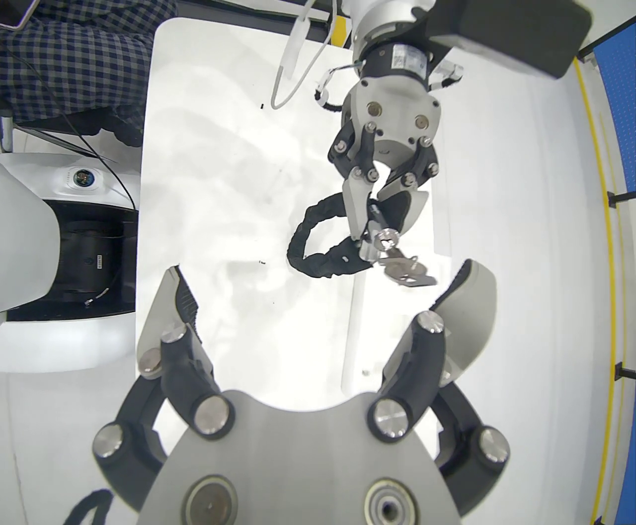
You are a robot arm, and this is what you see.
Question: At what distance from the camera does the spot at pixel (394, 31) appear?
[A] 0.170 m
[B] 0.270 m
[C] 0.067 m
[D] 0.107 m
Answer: A

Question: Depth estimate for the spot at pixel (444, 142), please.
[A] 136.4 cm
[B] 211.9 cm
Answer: A

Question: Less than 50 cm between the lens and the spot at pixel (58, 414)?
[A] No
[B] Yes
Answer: A

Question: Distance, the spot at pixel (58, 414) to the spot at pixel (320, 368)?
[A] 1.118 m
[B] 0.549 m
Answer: A

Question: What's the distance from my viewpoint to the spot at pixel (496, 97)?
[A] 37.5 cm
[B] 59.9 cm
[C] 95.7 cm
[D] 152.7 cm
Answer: D

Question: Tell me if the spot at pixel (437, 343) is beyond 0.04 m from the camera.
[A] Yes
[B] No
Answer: A

